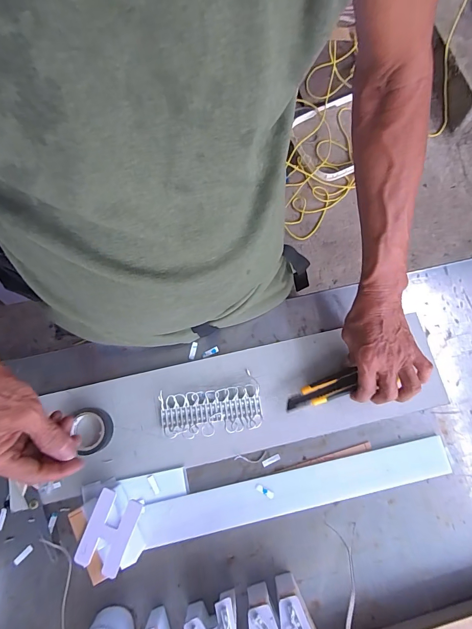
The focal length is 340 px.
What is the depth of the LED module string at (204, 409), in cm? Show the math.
Edges: (159, 418), (260, 398)
Actual size ≈ 14.2 cm
Apparent size = √((260 − 159)² + (418 − 398)²) = 103 px
Distance = focal length × actual size / apparent size = 340 × 14.2 / 103 = 46.9 cm
